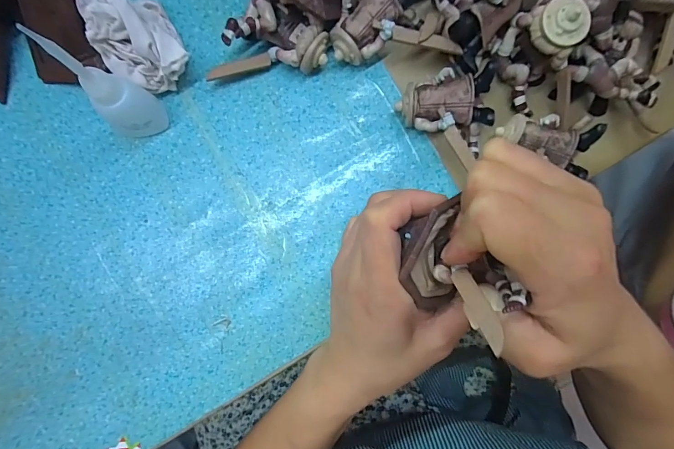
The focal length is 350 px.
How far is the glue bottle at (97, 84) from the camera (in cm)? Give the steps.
Endpoints: (16, 24), (169, 127)
True span ≈ 10.8 cm
Span in the image = sqrt((169 - 16)^2 + (127 - 24)^2) = 184 px
Depth = focal length * true span / span in the image = 350 * 10.8 / 184 = 20.5 cm
